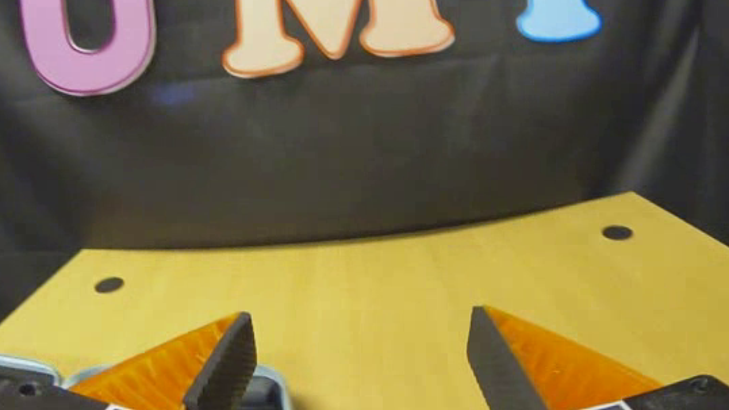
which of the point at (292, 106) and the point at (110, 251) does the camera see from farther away the point at (110, 251)
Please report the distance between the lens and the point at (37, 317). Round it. ~52 centimeters
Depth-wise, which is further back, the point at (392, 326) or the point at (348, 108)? the point at (348, 108)
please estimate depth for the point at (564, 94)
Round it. ~67 centimeters
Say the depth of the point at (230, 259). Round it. ~70 centimeters
